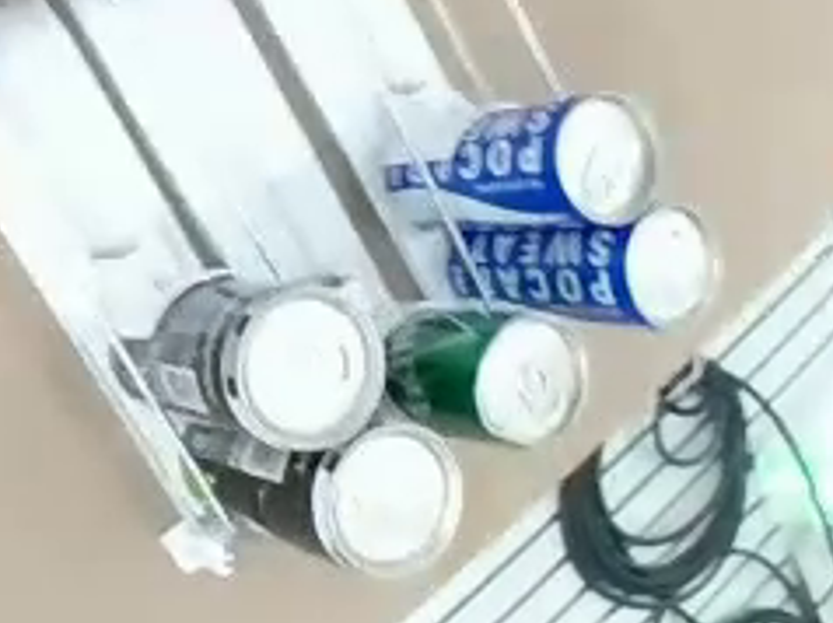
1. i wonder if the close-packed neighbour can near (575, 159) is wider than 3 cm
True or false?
True.
